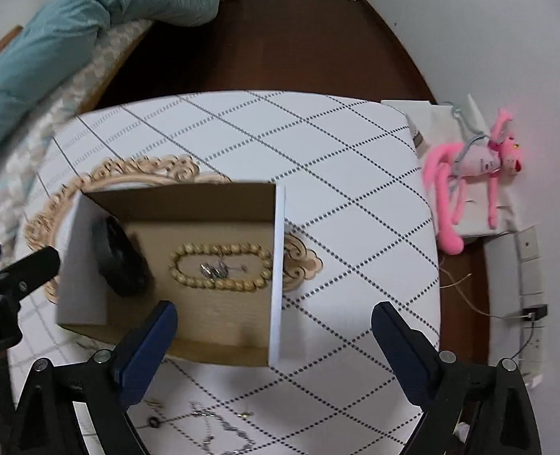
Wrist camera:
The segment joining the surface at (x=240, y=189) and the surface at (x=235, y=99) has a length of 18.1 cm.
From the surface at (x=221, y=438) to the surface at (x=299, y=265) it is 18.7 cm.
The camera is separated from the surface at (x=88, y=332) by 14.4 cm.
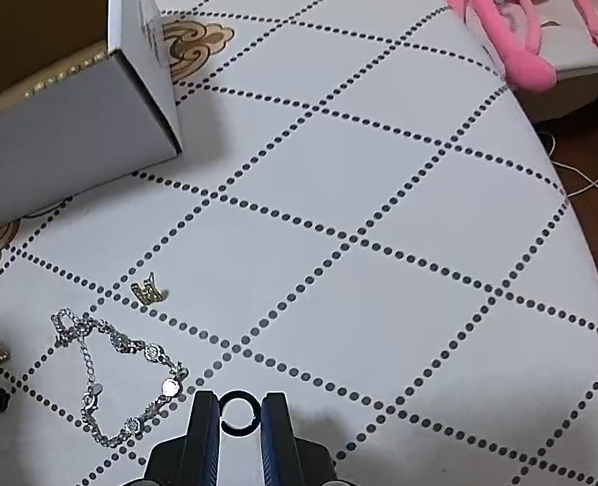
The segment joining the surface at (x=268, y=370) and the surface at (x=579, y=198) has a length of 69.5 cm.
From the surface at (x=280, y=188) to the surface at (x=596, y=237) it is 65.9 cm.
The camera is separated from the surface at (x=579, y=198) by 63.9 cm.
